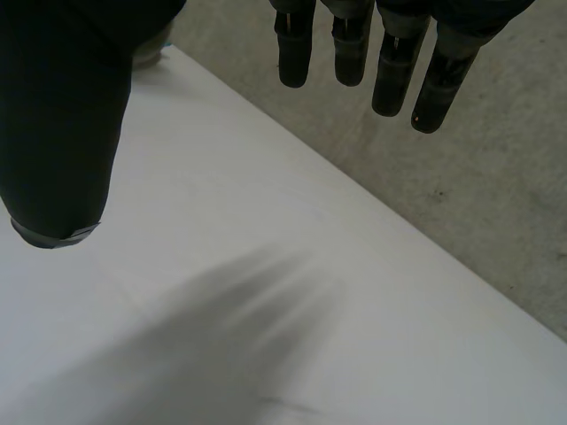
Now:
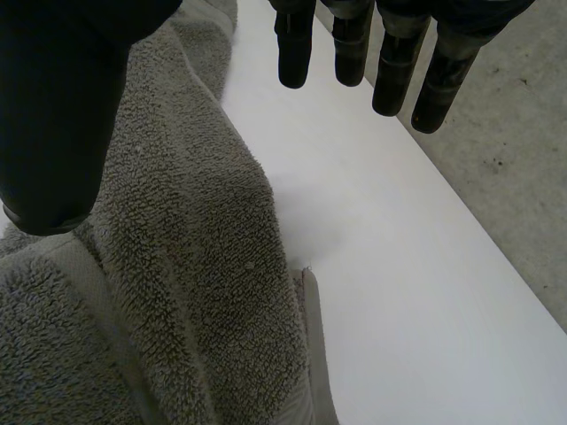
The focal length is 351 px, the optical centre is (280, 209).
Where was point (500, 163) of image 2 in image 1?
[441, 193]
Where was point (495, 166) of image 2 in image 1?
[438, 196]
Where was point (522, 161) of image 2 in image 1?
[457, 188]
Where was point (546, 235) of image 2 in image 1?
[496, 243]
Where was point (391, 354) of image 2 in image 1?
[421, 372]
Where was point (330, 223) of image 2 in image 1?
[331, 271]
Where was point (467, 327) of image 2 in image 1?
[468, 335]
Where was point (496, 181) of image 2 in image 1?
[443, 209]
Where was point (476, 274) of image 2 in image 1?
[456, 290]
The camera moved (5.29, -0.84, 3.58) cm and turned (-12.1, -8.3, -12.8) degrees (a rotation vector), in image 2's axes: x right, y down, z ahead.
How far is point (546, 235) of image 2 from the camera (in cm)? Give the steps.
Match in image 1: (496, 243)
Lens distortion: small
Without the rotation = (496, 243) rotated by (12.1, 8.3, 12.8) degrees = (563, 226)
Disparity in x = 563 - 546 = 17 px
Pixels from centre = 563 - 280 = 283 px
Depth = (focal length * move right - pixels from centre * move ahead) / disparity = (351 * 5.29 - 283 * 3.58) / 17 = (1856.79 - 1013.14) / 17 = 843.65 / 17 = 49.6 cm
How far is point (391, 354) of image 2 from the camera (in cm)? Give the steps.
Match in image 1: (421, 372)
Lens distortion: small
Without the rotation = (421, 372) rotated by (12.1, 8.3, 12.8) degrees = (437, 328)
Disparity in x = 437 - 391 = 46 px
Pixels from centre = 437 - 280 = 157 px
Depth = (focal length * move right - pixels from centre * move ahead) / disparity = (351 * 5.29 - 157 * 3.58) / 46 = (1856.79 - 562.06) / 46 = 1294.73 / 46 = 28.1 cm
